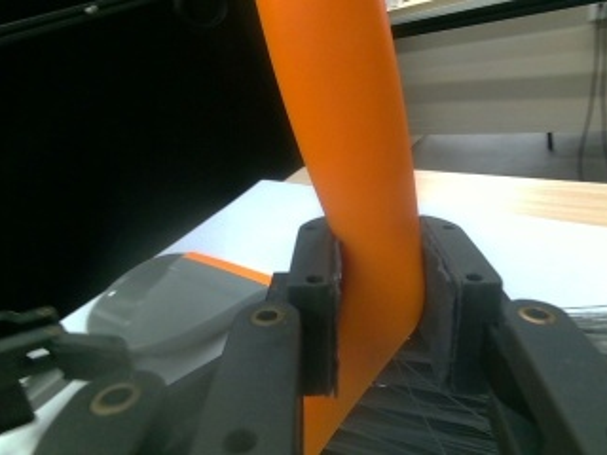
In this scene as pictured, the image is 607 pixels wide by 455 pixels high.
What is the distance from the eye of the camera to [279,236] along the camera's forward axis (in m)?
0.49

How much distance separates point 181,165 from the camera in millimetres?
1134

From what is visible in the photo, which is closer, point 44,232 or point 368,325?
point 368,325

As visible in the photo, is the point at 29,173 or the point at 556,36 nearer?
the point at 29,173

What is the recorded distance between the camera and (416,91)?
59.91 inches

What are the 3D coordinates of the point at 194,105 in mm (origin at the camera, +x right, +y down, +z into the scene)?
(-293, -333, 1147)

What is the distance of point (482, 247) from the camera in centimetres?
35.0

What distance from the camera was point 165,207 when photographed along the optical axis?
3.651 feet

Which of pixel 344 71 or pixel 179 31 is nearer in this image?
pixel 344 71

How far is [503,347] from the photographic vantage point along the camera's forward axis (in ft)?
0.21

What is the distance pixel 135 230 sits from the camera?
41.96 inches

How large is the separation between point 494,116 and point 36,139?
1.32 metres

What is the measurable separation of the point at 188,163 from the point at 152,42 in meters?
0.31

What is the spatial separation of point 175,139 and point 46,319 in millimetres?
947

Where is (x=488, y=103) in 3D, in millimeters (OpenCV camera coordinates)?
(636, -427, 1361)

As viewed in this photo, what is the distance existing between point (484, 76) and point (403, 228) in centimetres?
145.7

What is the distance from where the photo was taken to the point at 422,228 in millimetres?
96
